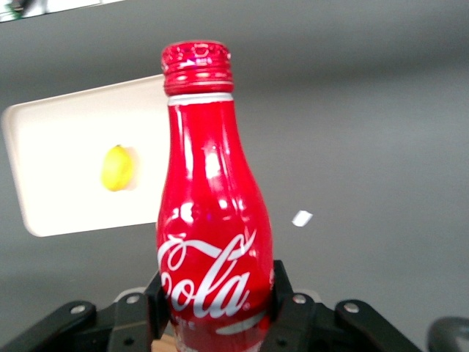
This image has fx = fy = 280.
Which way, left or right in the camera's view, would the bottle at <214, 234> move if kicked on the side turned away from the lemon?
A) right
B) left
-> B) left
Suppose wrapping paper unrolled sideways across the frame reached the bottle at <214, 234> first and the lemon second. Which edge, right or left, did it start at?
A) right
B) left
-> A) right
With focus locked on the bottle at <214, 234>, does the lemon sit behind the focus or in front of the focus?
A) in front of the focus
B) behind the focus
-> B) behind the focus
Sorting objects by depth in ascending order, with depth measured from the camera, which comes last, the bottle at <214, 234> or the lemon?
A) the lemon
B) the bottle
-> A) the lemon
